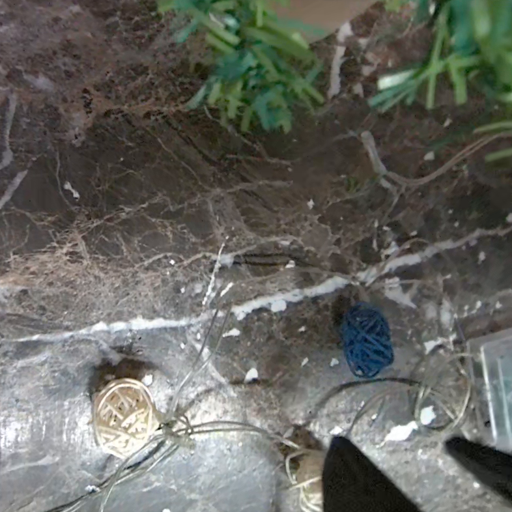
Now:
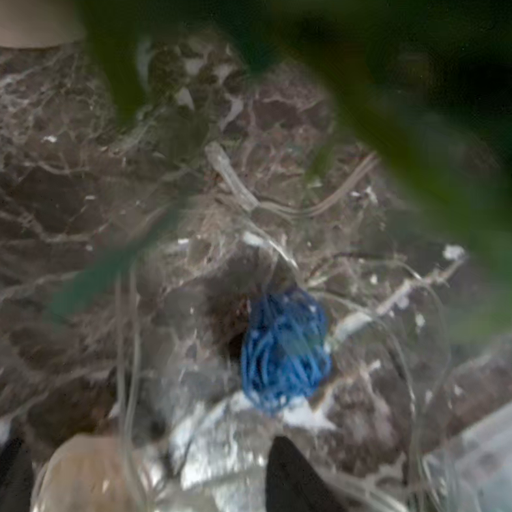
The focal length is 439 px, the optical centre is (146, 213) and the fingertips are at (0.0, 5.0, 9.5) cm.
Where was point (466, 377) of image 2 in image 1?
[506, 299]
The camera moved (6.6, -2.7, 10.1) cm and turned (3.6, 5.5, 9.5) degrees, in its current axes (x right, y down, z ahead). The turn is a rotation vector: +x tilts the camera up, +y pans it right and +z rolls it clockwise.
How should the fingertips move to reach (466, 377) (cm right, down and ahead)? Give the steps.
Match in image 1: (506, 299)
Lens distortion: small
Without the rotation = (506, 299) rotated by (-3.6, -5.5, -9.5) degrees = (454, 267)
Parallax in y = 267 − 377 = -110 px
Pixels from centre = 267 − 213 = 54 px
Depth = (focal length × move down − pixels from centre × move ahead) ÷ parallax = (439 × (-2.7) − 54 × 10.1) ÷ (-110) = (-1185.3 − 545.4) ÷ (-110) = -1730.7 ÷ (-110) = 15.7 cm
Right of the camera ≈ 11.5 cm
Down from the camera ≈ 5.6 cm
Offset = (right, down, depth) − fingertips = (11.5, 5.6, 15.7) − (0.0, 5.0, 9.5) = (11.5, 0.6, 6.2) cm
Would the fingertips close on that exact spot? no
